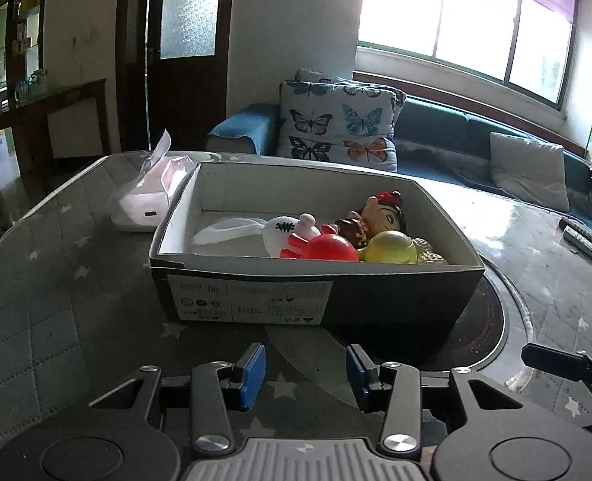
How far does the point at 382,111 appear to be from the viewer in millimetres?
1525

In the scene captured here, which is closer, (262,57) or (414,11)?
(262,57)

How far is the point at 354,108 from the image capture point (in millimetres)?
1524

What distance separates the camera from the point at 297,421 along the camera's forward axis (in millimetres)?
193

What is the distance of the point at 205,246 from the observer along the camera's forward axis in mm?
323

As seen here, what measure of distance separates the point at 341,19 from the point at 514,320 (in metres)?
1.929

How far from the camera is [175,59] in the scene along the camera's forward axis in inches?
79.75

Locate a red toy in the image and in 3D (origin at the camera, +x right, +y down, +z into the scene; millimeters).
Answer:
(326, 248), at (24, 7, 253)

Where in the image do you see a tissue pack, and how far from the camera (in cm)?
[149, 190], 34.5 cm

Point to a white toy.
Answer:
(279, 233)

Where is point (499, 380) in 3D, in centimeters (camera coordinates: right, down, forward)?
(18.3, 12.2, 22.6)

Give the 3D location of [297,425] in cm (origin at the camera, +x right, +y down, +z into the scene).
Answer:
(0.0, 12.3, 19.0)

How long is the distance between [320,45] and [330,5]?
27.9 cm

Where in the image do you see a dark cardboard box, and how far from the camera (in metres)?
(313, 298), 0.239 metres

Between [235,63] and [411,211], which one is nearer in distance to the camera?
[411,211]

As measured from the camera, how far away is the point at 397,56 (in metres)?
2.117

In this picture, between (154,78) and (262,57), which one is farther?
(154,78)

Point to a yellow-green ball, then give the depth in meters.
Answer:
(391,248), 0.278 meters

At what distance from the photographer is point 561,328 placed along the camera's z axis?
279 mm

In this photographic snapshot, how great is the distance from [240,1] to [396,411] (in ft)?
7.087

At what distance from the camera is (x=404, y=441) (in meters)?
0.057

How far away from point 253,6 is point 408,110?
3.742ft
